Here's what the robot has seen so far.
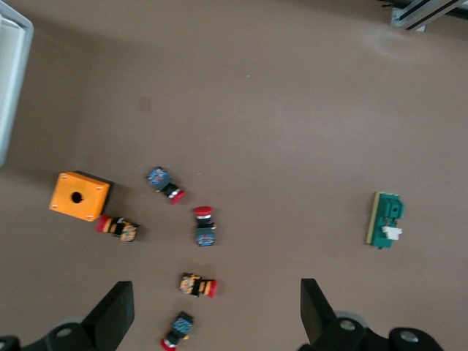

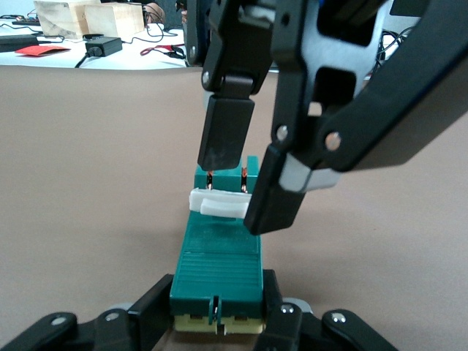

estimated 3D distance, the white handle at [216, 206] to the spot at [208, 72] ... 0.07 meters.
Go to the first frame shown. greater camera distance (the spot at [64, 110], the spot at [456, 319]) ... The spot at [456, 319].
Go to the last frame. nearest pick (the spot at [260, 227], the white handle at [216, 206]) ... The spot at [260, 227].
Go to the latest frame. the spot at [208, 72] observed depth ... 0.14 meters.
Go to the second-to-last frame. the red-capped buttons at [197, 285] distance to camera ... 0.59 meters.
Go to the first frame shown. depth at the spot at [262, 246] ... 0.62 meters.
